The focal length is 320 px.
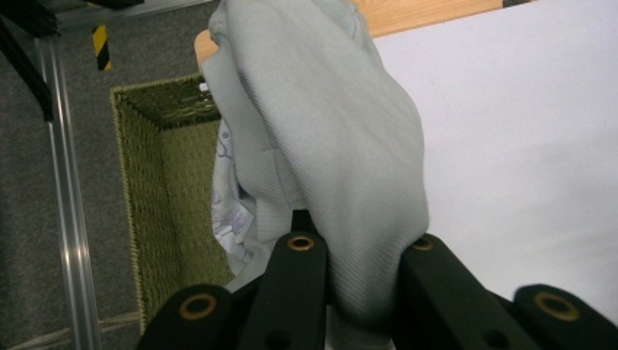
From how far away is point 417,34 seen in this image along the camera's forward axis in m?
0.50

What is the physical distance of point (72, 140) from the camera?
1173 millimetres

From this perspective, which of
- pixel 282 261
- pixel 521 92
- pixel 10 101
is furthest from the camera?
pixel 10 101

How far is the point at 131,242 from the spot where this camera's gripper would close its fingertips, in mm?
303

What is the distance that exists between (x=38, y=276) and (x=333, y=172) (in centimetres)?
145.7

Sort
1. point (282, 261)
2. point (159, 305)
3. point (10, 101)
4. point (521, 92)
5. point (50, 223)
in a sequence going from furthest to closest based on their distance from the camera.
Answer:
point (10, 101), point (50, 223), point (521, 92), point (159, 305), point (282, 261)

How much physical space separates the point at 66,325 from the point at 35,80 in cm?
86.6

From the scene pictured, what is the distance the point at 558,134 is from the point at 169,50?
4.127 ft

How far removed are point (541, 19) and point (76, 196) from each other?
4.621 ft

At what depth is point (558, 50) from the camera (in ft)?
1.62

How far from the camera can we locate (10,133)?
3.930 feet

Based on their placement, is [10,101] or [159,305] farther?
[10,101]

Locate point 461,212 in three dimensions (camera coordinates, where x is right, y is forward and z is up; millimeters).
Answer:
(219, 454, -53)

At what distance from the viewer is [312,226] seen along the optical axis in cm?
8.5

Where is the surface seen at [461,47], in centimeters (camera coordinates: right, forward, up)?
(24.0, 49.6, 20.2)

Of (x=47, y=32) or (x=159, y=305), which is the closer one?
(x=159, y=305)

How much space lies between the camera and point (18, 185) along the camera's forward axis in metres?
1.16

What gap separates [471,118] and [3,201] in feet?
5.05

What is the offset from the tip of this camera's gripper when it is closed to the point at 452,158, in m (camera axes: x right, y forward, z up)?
(0.202, 0.355, 0.027)

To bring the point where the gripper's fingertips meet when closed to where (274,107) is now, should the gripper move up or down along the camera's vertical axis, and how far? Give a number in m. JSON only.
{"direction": "up", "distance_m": 0.020}

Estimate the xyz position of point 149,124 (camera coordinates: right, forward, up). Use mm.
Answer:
(-222, 438, 70)

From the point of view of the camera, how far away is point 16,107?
121.5 cm

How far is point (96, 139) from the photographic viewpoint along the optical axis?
117.5cm

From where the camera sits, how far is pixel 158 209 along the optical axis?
40.7 centimetres

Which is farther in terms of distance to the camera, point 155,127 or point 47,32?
point 47,32

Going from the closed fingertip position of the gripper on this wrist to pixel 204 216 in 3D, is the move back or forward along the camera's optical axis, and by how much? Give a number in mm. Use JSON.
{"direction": "forward", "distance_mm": 335}

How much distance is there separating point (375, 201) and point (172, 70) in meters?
1.31
